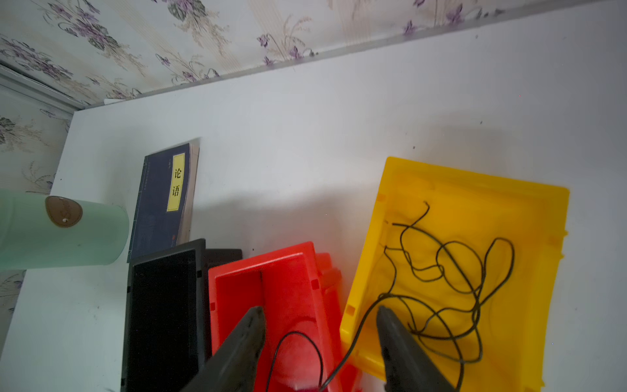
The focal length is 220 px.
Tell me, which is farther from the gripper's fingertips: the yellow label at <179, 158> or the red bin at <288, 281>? The yellow label.
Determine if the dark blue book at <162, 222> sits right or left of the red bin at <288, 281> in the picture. Left.
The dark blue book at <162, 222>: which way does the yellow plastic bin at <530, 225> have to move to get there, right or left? Left.
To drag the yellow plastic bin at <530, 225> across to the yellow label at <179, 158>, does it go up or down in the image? Up.
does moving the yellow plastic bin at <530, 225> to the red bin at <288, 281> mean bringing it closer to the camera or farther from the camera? Farther.
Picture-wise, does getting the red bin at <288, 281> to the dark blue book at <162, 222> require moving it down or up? Up.
